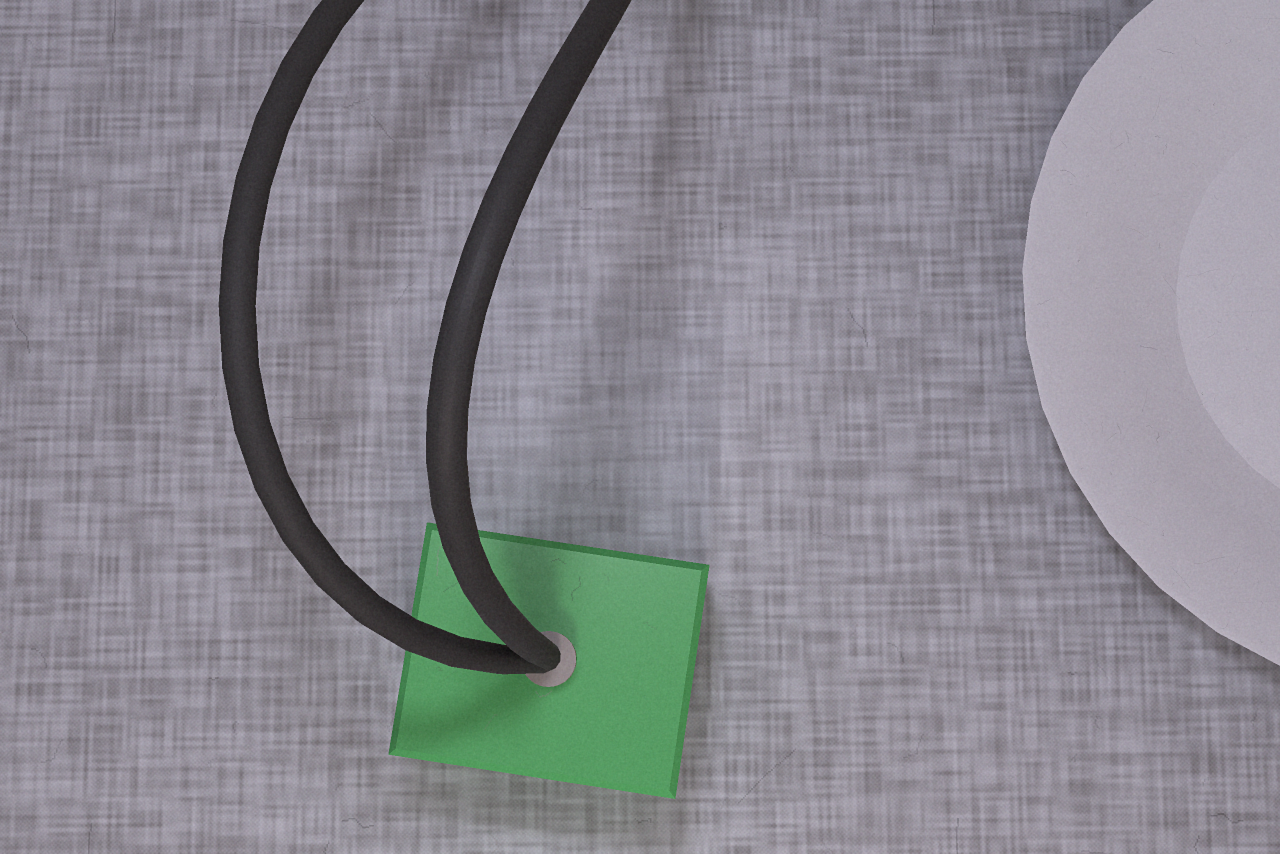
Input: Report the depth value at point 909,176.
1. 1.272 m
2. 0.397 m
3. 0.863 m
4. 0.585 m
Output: 4. 0.585 m
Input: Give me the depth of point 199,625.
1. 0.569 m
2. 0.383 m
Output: 1. 0.569 m
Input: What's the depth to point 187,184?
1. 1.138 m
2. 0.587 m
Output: 2. 0.587 m
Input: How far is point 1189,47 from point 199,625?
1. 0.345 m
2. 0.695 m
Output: 1. 0.345 m
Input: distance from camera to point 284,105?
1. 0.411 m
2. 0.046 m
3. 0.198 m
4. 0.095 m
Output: 1. 0.411 m
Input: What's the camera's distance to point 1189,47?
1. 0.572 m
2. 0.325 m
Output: 1. 0.572 m
